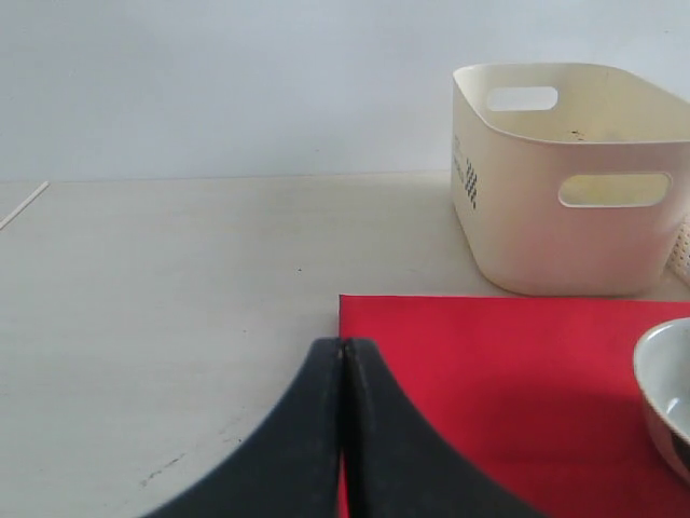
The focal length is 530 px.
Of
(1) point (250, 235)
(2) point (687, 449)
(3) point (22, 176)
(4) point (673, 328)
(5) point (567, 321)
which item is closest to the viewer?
(2) point (687, 449)

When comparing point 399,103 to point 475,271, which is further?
point 399,103

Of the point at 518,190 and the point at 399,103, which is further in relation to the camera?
the point at 399,103

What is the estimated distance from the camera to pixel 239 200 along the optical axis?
656 millimetres

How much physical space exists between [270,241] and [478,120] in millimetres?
244

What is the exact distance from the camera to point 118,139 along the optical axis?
0.69 m

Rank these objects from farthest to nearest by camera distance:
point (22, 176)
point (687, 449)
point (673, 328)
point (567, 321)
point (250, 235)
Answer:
point (22, 176) > point (250, 235) > point (567, 321) > point (673, 328) > point (687, 449)

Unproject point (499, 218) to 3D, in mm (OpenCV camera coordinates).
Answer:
(133, -14, 450)

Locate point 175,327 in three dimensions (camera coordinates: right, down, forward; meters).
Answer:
(-0.138, 0.076, 0.440)

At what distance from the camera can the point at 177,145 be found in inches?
27.55

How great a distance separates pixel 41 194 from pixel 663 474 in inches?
28.17

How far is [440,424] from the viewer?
1.105 ft

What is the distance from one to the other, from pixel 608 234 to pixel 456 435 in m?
0.21

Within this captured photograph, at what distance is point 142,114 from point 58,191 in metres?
0.15

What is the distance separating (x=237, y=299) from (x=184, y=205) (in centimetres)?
22.0

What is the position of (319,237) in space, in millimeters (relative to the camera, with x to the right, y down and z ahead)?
(-25, 3, 566)

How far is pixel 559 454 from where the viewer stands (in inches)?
12.36

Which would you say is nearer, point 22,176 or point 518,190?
point 518,190

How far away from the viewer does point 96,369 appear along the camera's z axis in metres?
0.40

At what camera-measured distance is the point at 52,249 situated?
0.56 metres

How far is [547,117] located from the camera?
623mm

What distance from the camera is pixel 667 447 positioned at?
0.28 meters

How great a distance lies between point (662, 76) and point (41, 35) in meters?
0.75
